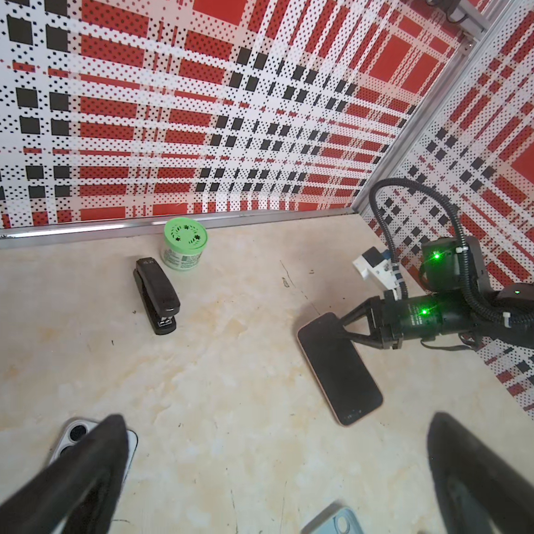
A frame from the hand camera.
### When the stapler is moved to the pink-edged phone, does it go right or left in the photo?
right

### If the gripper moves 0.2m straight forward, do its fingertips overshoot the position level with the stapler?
no

